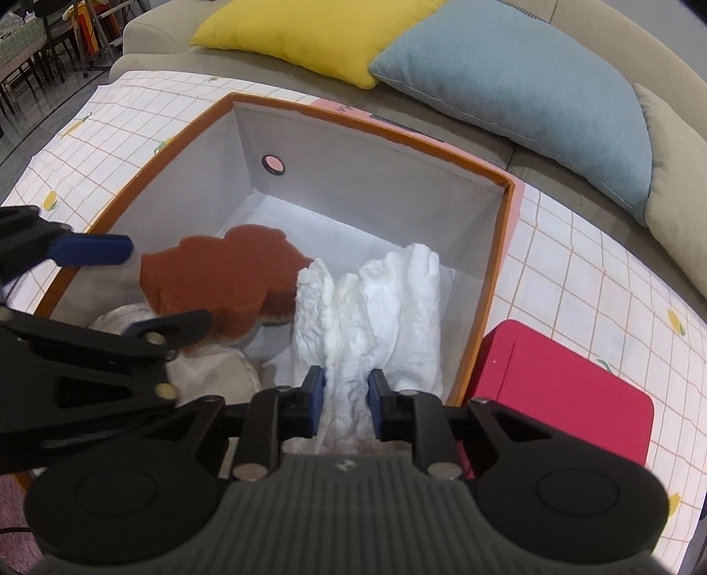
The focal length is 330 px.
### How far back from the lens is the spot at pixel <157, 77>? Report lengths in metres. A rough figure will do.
0.43 m

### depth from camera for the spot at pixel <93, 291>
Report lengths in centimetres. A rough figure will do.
16 cm

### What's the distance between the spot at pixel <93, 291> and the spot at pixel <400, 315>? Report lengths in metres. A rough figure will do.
0.18 m

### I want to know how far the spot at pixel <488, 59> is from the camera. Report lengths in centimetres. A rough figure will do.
31 cm

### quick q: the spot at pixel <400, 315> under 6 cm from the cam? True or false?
false

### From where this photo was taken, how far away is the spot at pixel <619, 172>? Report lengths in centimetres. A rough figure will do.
29 cm

